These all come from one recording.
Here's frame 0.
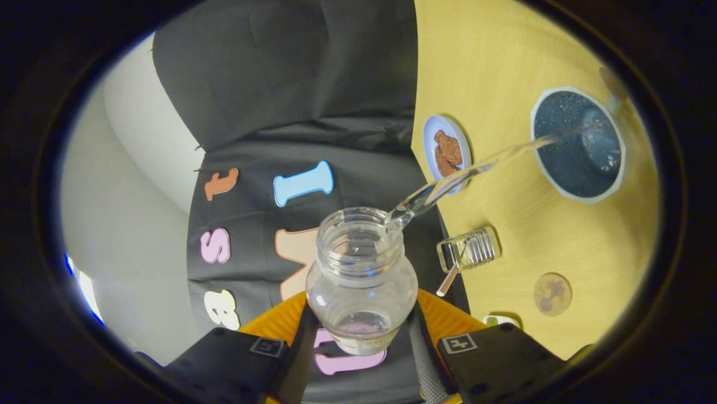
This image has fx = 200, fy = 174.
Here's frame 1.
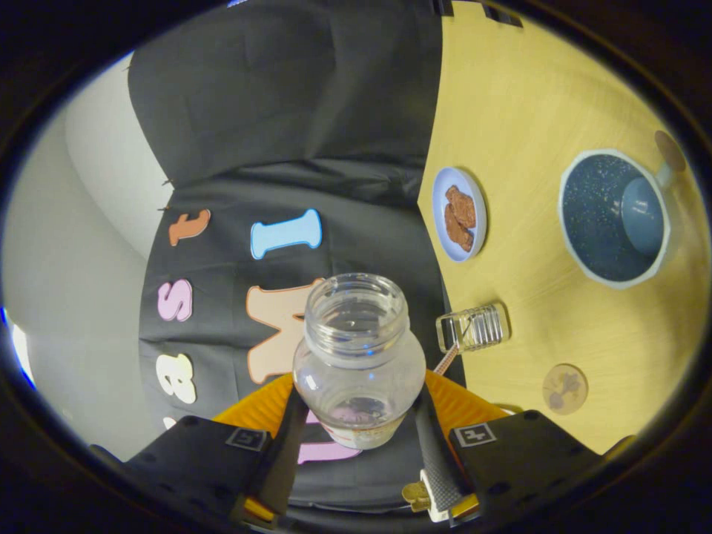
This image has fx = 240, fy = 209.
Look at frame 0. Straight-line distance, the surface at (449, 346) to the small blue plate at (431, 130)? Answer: 509 mm.
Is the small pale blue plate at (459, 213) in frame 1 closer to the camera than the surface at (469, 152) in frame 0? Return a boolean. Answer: False
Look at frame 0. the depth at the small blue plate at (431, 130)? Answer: 461 mm.
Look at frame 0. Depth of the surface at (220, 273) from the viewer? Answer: 755 mm.
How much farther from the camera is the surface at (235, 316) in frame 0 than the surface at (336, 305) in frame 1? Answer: 560 mm.
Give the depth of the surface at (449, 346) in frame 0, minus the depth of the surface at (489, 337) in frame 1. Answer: -251 mm.
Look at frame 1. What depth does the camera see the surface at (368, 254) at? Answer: 775 mm.
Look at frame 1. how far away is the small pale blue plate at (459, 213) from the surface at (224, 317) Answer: 790 mm.
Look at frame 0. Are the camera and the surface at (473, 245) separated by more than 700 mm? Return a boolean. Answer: False
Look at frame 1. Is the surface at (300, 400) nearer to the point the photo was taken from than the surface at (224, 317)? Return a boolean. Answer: True
